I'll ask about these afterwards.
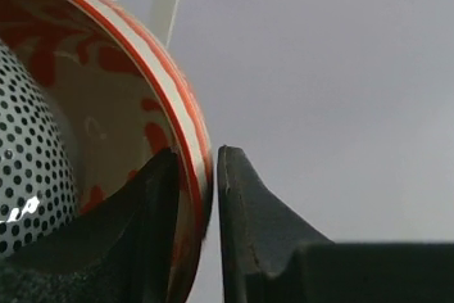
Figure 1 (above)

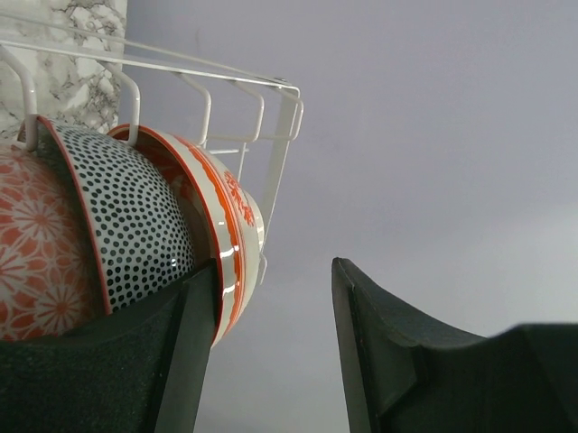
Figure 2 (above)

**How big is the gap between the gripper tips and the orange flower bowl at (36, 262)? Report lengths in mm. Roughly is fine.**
84

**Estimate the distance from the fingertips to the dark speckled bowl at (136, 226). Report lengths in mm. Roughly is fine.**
60

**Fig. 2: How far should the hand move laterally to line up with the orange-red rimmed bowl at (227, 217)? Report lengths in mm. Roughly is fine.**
18 left

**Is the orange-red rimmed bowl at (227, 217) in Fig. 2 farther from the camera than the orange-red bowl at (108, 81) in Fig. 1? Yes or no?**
No.

